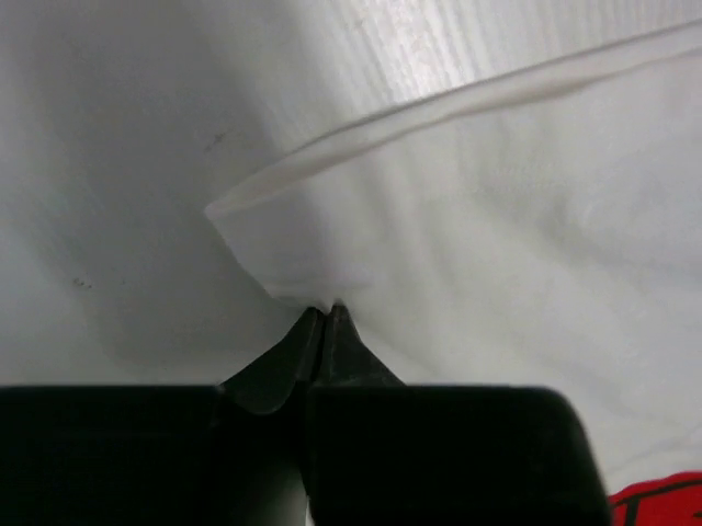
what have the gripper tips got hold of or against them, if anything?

edge of the white fabric

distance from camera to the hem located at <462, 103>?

120 mm.

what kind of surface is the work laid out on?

It's a pale, slightly shiny surface with faint grain lines and a few small dark marks.

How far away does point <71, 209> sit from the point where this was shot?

122 mm.

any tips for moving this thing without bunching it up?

pinch the edge and drag slowly

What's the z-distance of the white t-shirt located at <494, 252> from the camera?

145 mm.

